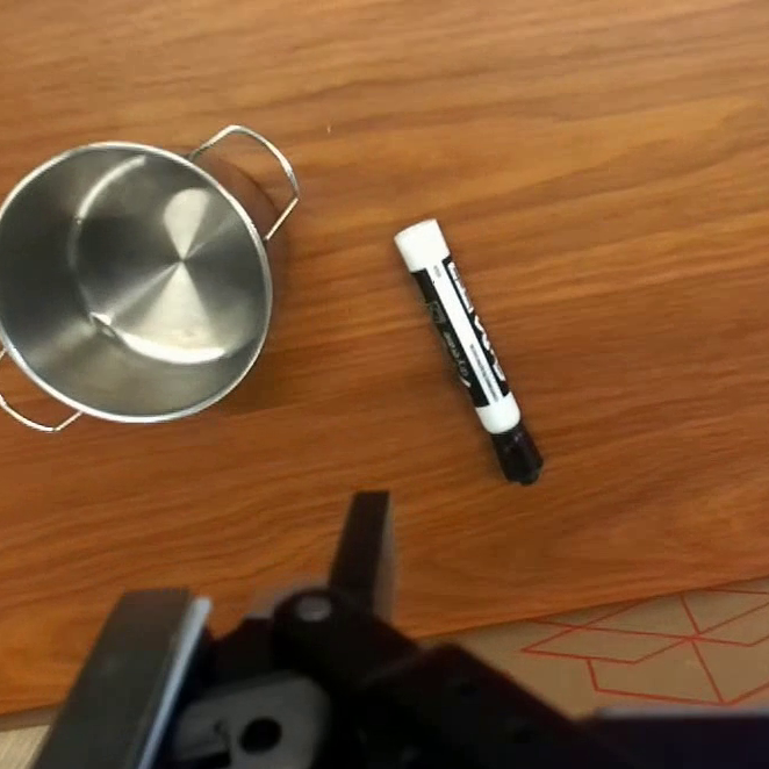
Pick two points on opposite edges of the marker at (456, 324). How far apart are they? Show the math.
Actual span ≈ 12.2 cm
Edges: (413, 226), (528, 484)
Span in pixels = sqrt((528 - 413)^2 + (484 - 226)^2) = 282 px
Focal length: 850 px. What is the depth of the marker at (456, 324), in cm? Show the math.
Distance from the camera = focal length * actual span / span in pixels = 850 * 12.2 / 282 = 36.8 cm
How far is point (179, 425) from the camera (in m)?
0.376
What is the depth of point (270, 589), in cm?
40.4
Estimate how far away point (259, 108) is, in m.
0.338
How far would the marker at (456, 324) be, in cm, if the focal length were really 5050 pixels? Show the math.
Distance from the camera = focal length * actual span / span in pixels = 5050 * 12.2 / 282 = 218.5 cm
